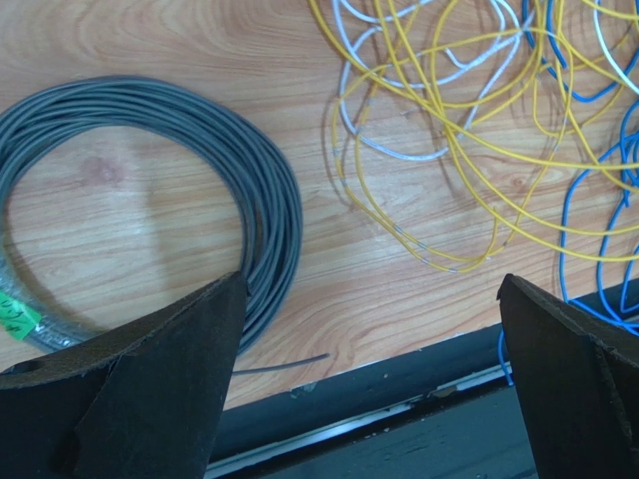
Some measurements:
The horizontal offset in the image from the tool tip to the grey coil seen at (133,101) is 3 in to the left.
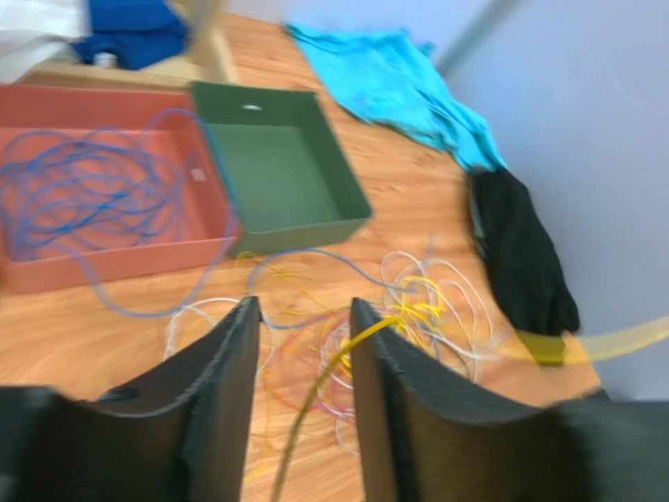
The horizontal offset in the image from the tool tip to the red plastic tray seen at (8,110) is 11 in to the left.
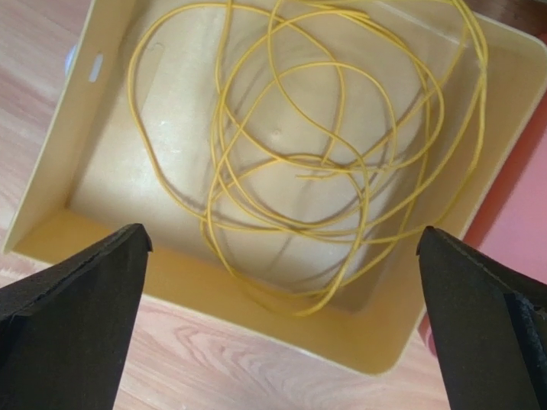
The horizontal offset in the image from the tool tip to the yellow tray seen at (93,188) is 4 in to the left.
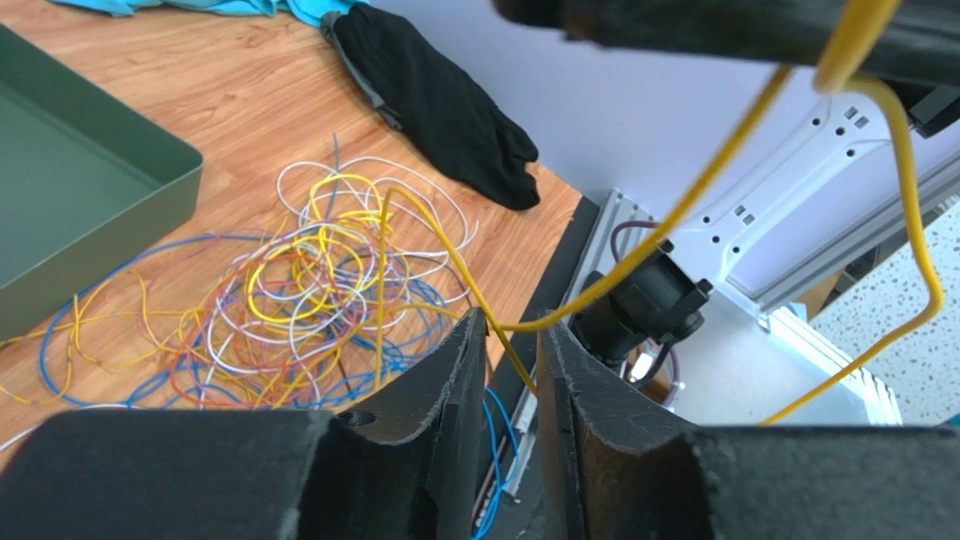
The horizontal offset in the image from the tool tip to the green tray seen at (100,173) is 13 in to the left.
